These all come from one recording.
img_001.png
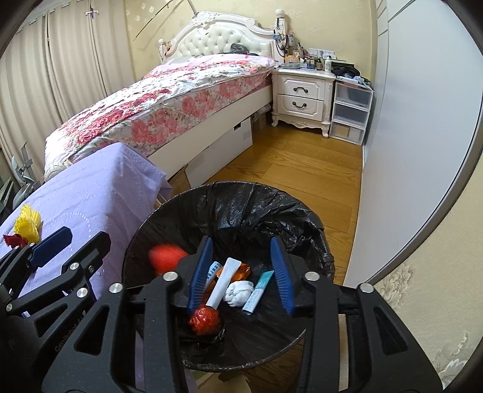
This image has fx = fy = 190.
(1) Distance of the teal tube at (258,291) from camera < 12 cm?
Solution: nope
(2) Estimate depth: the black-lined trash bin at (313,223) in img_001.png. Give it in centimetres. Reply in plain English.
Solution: Estimated at 21.5 cm.
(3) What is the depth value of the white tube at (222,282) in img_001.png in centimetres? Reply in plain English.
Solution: Roughly 25.7 cm.
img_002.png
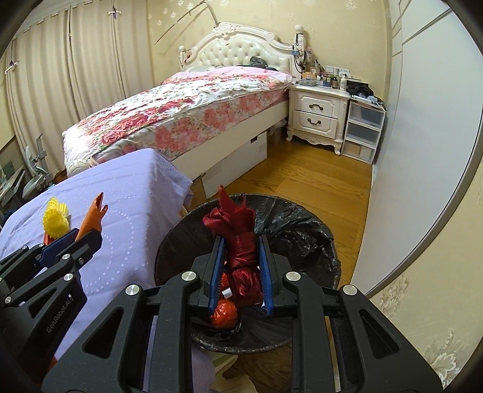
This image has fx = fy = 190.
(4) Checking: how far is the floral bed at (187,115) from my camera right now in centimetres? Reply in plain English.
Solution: 74.9 cm from the camera.
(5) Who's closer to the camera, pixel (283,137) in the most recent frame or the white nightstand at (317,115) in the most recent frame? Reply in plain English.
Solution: The white nightstand at (317,115) in the most recent frame is closer.
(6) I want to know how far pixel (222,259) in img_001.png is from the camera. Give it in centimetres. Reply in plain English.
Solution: 31.6 cm, roughly.
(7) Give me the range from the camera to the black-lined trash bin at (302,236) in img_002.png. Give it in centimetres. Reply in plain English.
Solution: Its depth is about 28.9 cm.
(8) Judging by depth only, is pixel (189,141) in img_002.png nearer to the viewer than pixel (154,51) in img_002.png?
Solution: yep
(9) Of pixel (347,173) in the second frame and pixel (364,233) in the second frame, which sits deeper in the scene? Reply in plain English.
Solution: pixel (347,173) in the second frame
